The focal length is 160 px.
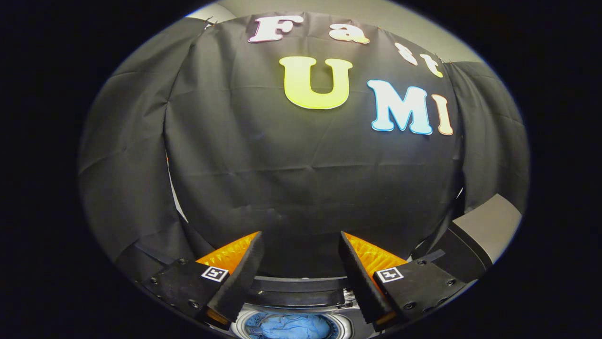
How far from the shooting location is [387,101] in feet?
1.91

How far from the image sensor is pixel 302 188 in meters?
0.64

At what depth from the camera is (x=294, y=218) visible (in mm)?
665

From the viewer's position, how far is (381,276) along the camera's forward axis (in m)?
0.06

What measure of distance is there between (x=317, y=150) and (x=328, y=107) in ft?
0.71

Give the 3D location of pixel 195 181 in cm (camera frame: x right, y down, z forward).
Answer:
(-40.0, 4.5, 48.8)

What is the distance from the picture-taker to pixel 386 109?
592mm

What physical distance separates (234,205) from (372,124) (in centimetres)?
70.9

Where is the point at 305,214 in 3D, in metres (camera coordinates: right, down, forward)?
(0.021, 0.233, 0.669)

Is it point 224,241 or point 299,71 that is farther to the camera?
point 224,241

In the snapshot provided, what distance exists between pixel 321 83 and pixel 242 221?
75.4cm

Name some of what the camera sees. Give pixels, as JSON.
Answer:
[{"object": "round white washing machine drum", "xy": [293, 326]}, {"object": "open washing machine", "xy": [301, 297]}]

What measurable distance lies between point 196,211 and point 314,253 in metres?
0.65

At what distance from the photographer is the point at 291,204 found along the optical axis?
0.65 meters

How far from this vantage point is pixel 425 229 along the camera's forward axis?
761mm

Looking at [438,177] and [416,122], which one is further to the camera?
[438,177]

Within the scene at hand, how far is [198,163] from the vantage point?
0.49 m

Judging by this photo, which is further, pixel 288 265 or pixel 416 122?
pixel 288 265
